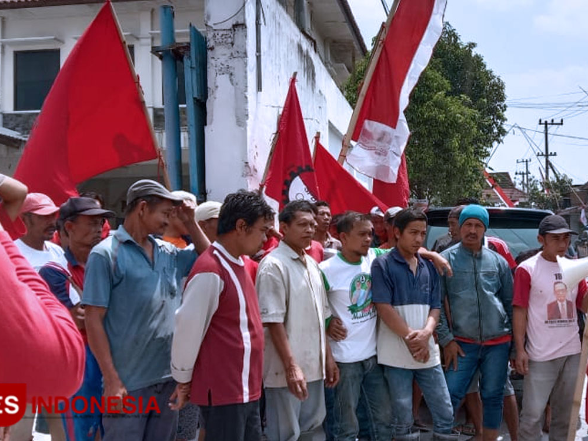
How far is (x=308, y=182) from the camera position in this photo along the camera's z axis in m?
5.96

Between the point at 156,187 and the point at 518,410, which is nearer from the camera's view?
the point at 156,187

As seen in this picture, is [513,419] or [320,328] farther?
[513,419]

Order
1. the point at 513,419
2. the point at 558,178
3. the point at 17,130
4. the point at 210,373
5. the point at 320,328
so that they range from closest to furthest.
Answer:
the point at 210,373, the point at 320,328, the point at 513,419, the point at 17,130, the point at 558,178

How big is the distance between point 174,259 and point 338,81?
15807 millimetres

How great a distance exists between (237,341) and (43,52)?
14.8m

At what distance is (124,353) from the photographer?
3393 mm

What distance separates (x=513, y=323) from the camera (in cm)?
482

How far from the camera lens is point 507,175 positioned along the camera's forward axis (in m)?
58.5

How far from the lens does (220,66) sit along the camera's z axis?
6.88 m

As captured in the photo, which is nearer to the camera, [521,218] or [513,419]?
[513,419]

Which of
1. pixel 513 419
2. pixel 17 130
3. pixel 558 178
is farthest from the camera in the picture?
pixel 558 178

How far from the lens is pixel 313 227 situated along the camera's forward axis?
4330 millimetres

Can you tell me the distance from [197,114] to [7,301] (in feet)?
20.1

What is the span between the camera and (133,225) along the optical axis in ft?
11.7

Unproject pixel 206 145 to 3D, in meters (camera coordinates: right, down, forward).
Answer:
(-0.95, -0.81, 6.99)

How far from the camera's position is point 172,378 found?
3.56 m

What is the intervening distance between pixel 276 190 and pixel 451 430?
102 inches

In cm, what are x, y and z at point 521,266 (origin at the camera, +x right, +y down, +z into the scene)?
(173, 35, 486)

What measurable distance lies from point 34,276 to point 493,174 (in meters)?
51.4

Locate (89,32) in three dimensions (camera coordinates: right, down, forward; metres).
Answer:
(-1.63, -1.50, 5.20)

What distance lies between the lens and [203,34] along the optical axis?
25.8 feet

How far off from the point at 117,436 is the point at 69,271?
1.17m
